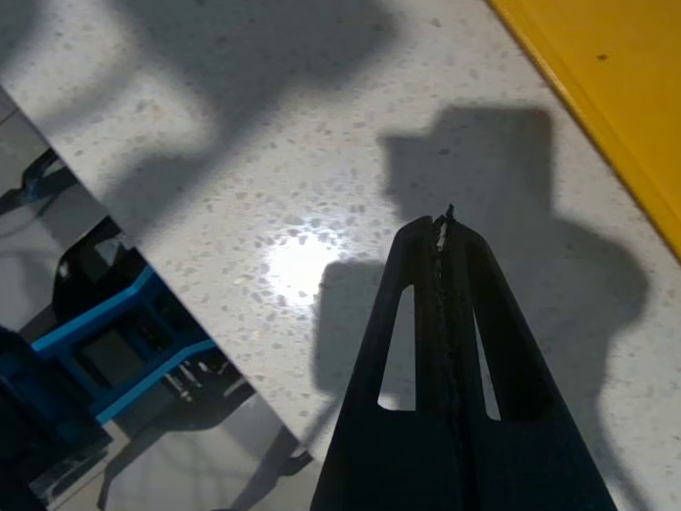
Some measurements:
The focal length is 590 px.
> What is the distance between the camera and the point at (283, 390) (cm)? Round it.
24
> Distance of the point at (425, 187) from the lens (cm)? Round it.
23
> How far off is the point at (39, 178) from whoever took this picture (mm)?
798
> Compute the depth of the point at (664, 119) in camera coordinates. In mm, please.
225
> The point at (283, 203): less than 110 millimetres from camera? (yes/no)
no
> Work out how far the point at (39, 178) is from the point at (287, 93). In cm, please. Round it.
68
